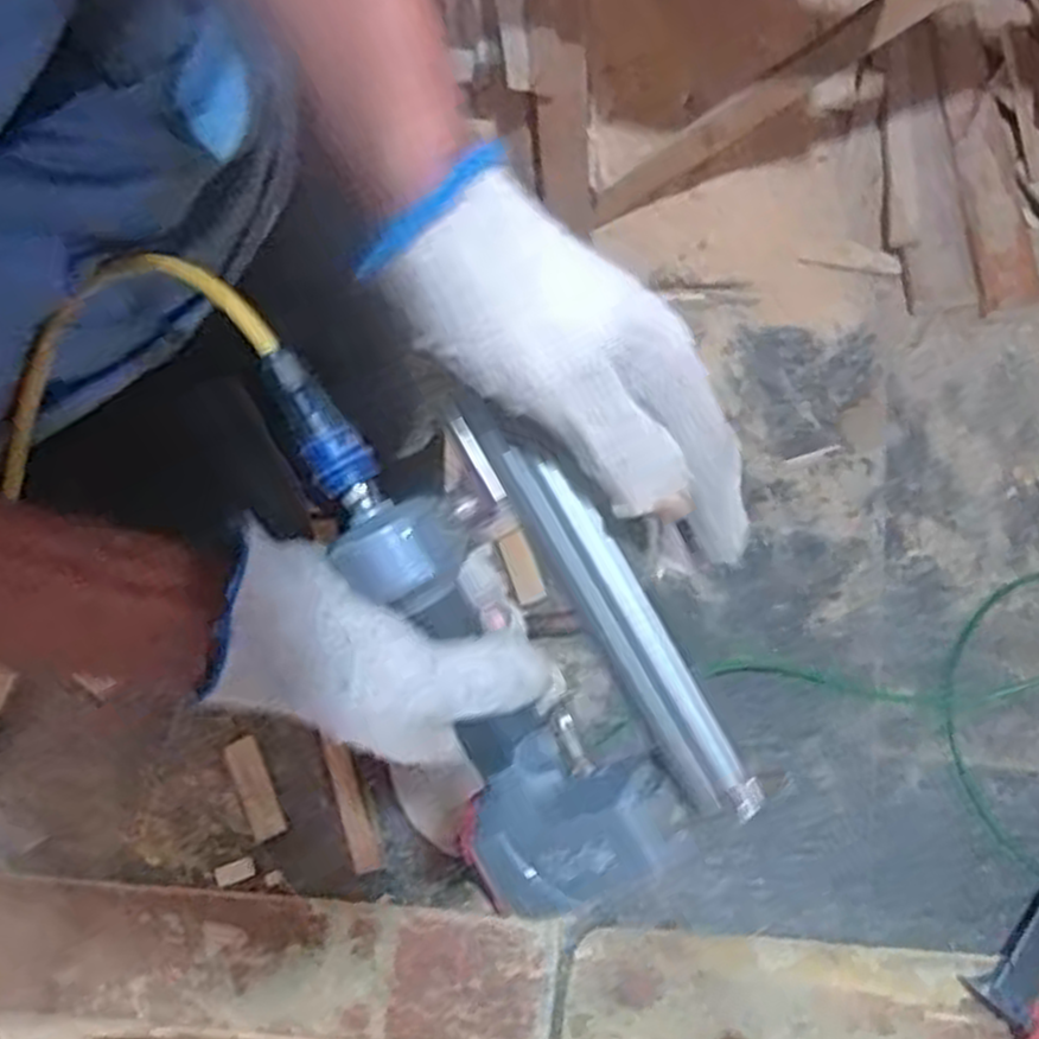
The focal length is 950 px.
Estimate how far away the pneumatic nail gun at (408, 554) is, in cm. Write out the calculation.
Edge pixels: (260, 343), (582, 909)
Physical span: about 27.9 cm
Span in pixels = sqrt((582 - 260)^2 + (909 - 343)^2) = 651 px
Distance from the camera = focal length * physical span / span in pixels = 950 * 27.9 / 651 = 40.7 cm
